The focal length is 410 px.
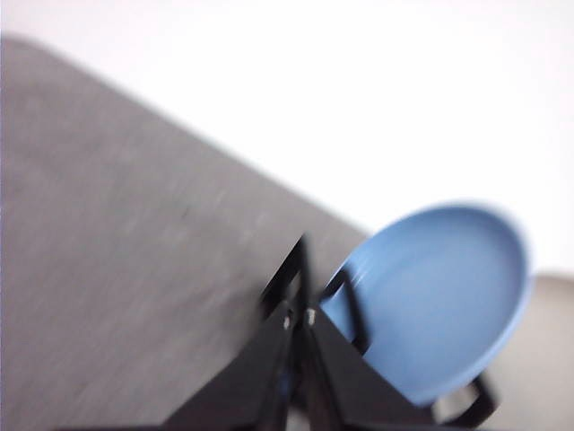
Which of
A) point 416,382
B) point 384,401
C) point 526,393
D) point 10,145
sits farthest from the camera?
point 526,393

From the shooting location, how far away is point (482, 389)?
367 mm

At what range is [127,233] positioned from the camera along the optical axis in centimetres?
35.9

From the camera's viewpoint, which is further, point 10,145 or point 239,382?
point 10,145

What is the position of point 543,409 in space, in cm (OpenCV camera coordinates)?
(26.0, 20.7, 43.4)

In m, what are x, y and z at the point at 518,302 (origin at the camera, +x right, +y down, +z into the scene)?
(0.150, 0.060, 0.280)

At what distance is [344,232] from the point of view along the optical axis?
0.670m

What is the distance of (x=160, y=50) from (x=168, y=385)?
1.897 ft

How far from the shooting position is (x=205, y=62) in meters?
0.676

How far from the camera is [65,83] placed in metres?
0.545

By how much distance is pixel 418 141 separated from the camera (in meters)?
0.719

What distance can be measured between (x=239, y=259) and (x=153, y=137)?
0.243 metres

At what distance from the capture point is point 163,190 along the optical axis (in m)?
0.451

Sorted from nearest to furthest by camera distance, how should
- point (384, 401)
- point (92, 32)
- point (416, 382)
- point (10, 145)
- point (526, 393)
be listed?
point (384, 401), point (416, 382), point (10, 145), point (526, 393), point (92, 32)

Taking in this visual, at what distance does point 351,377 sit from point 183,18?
689 mm

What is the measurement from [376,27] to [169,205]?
43.1 centimetres

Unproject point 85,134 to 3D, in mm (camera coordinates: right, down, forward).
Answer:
(-240, -91, 462)

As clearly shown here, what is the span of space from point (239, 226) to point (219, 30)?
359 mm

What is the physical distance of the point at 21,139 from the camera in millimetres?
388

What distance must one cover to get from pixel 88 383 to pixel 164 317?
0.076 metres

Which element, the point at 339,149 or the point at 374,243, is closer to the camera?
the point at 374,243

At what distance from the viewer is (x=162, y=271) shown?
1.120 feet
